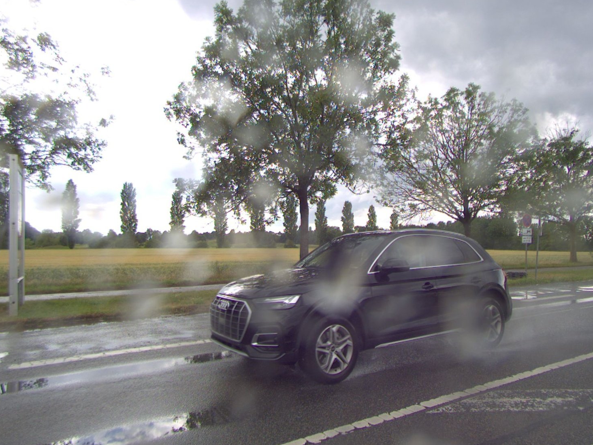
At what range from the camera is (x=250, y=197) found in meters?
20.0

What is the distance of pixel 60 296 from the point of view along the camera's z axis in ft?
34.2

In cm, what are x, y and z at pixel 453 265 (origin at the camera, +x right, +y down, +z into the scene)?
(199, 53, 515)

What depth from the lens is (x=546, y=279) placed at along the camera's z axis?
58.2 ft

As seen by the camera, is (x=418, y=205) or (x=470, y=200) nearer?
(x=470, y=200)

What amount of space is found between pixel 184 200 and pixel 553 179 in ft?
102

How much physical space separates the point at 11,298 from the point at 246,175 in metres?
11.3

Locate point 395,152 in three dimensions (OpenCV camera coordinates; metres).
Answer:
(6.34, -4.33, 26.06)

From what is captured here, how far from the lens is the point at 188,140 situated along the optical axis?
19555mm

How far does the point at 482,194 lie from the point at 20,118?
954 inches

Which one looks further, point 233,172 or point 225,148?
point 233,172

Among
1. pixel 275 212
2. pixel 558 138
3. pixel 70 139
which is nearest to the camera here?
pixel 70 139

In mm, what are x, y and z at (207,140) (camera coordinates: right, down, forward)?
(-3682, -3227, 16293)

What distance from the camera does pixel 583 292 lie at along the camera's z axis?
8675mm

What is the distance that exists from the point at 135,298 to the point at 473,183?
23.0 m

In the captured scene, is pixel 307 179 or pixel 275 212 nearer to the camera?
pixel 307 179

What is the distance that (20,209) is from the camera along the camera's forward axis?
9.60 m

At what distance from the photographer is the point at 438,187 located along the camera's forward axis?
2559 cm

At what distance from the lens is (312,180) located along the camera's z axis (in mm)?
20169

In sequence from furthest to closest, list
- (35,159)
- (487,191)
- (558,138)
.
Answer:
(558,138) → (487,191) → (35,159)

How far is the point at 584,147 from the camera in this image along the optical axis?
36852 mm

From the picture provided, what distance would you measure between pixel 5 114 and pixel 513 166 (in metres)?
27.8

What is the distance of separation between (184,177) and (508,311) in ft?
48.9
